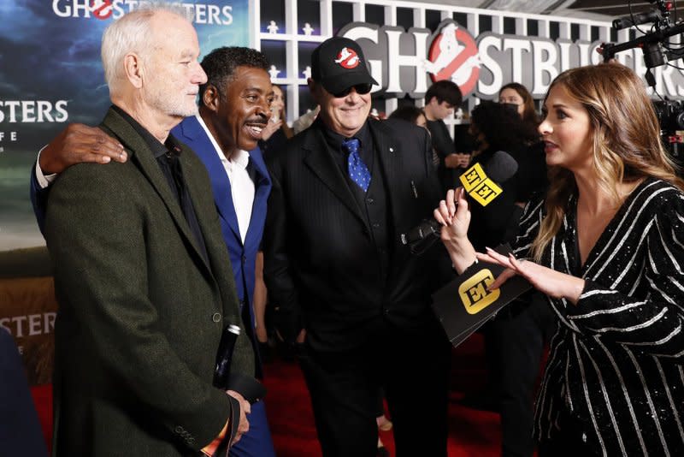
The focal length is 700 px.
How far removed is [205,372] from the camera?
1675 millimetres

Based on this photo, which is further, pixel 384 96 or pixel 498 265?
pixel 384 96

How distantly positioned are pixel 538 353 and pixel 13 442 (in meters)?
2.52

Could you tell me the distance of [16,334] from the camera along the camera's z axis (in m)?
4.38

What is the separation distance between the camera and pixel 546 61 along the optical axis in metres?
7.26

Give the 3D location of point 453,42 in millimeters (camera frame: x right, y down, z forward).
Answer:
(1056, -1760, 6645)

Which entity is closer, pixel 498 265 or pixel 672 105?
pixel 498 265

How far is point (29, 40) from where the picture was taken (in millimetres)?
4379

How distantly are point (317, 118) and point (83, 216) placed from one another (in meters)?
1.26

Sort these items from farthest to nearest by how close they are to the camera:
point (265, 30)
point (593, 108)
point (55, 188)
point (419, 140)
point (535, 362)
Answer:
1. point (265, 30)
2. point (535, 362)
3. point (419, 140)
4. point (593, 108)
5. point (55, 188)

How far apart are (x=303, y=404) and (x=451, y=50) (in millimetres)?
3842

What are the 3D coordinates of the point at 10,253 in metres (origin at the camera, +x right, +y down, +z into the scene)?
(-2.07, 0.16, 4.39)

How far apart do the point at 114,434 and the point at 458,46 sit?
5.83 m

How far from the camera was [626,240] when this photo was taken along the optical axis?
1681 millimetres

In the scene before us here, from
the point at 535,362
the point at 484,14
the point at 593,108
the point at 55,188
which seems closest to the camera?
the point at 55,188

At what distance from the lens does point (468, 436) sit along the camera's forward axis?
144 inches

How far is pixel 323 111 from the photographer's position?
2.48 meters

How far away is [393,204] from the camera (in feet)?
7.83

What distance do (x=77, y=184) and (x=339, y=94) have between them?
1133 millimetres

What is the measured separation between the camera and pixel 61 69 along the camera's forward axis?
448 centimetres

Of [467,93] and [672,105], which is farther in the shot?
[467,93]

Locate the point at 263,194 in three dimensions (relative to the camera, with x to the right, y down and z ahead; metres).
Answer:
(-0.27, -0.12, 2.39)

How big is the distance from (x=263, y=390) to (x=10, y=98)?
10.9ft
